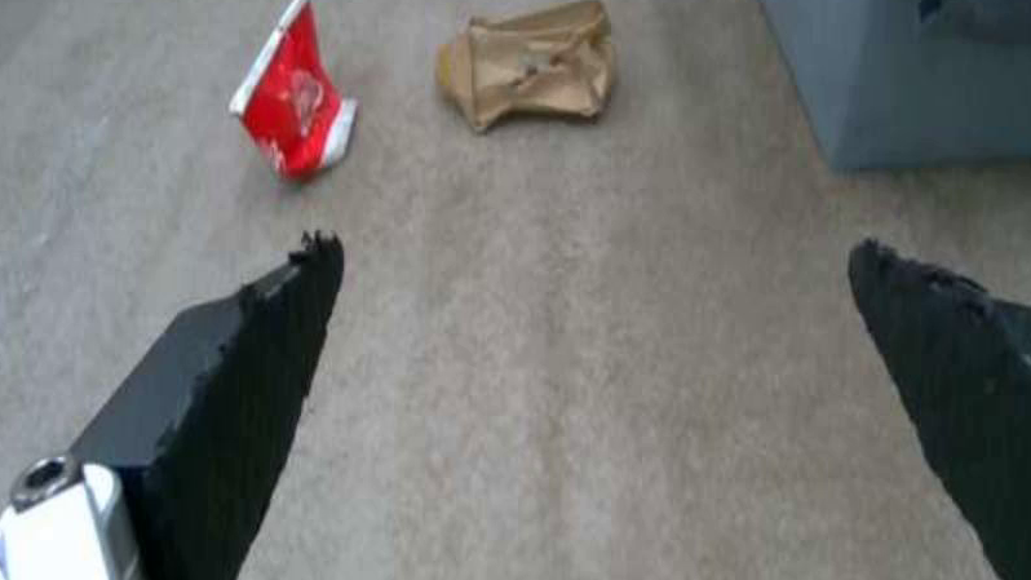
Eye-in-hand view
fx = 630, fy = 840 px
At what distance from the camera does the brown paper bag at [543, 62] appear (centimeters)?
Approx. 60.1 cm

